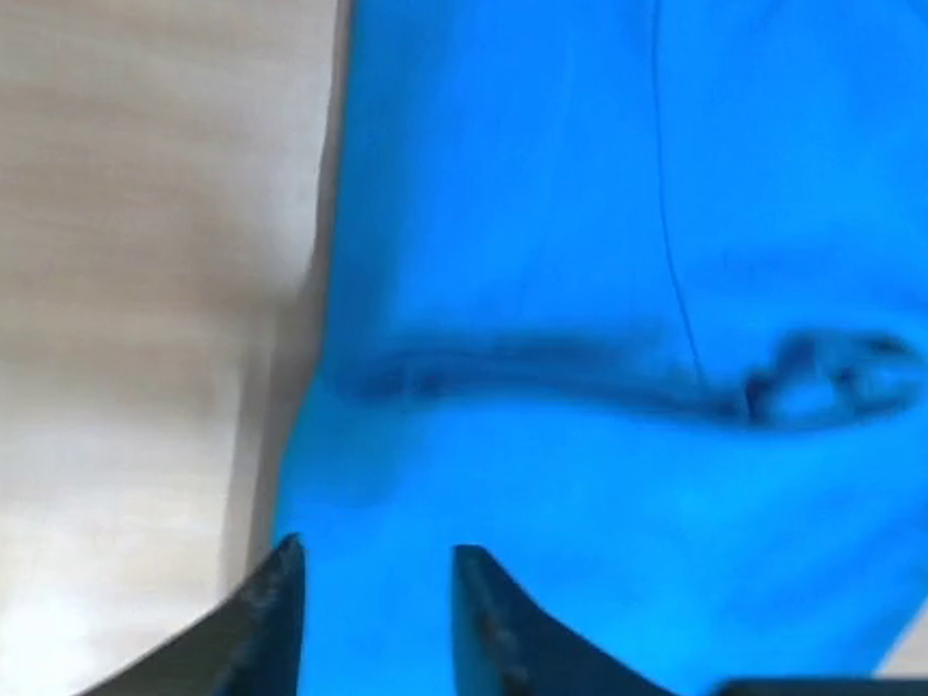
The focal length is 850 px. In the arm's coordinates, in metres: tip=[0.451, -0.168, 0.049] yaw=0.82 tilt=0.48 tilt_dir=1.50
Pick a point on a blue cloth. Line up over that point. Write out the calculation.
Blue cloth: pixel (710, 295)
Going straight down, the gripper lands at: (339, 480)
Offset right in the picture ≈ 0.074 m
Offset up in the picture ≈ 0.032 m
Picture right, in the arm's axes = (cos(yaw), sin(yaw)) = (cos(0.82), sin(0.82)) = (0.682, 0.731)
Picture up, in the arm's axes = (-sin(yaw), cos(yaw)) = (-0.731, 0.682)
Move = offset right · picture right + offset up · picture up = 0.074 · (0.682, 0.731) + 0.032 · (-0.731, 0.682) = (0.027, 0.076) m
Target = tip + move = (0.451, -0.168) + (0.027, 0.076) = (0.478, -0.092) m
Distance to move = √(0.027² + 0.076²) = 0.081 m
Lined up before the move (within 0.02 m)? 0.081 ≥ 0.02, so no
